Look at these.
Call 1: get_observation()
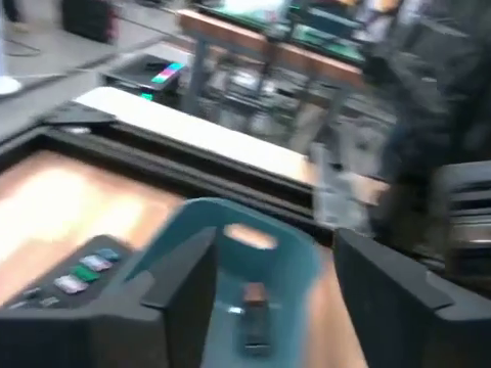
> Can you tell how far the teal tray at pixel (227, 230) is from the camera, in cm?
24.2
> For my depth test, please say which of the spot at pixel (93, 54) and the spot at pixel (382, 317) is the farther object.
spot at pixel (93, 54)
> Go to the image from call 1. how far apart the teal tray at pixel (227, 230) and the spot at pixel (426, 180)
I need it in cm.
18.0
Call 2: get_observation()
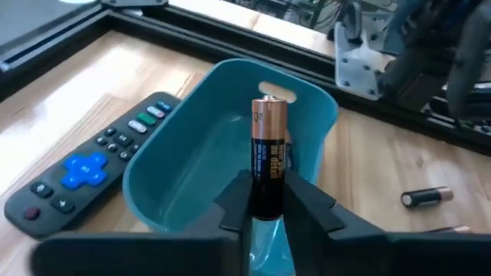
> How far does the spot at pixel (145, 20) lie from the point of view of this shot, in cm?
30.4
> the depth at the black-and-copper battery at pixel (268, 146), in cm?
9.2
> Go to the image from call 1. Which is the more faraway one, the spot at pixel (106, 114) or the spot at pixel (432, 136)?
spot at pixel (106, 114)
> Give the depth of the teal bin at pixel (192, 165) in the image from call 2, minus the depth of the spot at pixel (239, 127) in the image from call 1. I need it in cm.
-215.9
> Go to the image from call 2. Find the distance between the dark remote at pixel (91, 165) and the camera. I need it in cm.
16.4
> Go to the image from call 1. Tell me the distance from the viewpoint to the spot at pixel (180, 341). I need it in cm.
6.7
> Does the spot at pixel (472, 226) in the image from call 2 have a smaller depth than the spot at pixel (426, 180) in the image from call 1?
Yep.
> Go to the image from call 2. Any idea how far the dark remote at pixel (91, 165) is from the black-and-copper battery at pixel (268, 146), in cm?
13.3
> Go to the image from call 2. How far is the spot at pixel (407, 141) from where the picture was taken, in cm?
28.2
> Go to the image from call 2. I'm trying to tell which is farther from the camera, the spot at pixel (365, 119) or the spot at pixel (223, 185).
spot at pixel (365, 119)
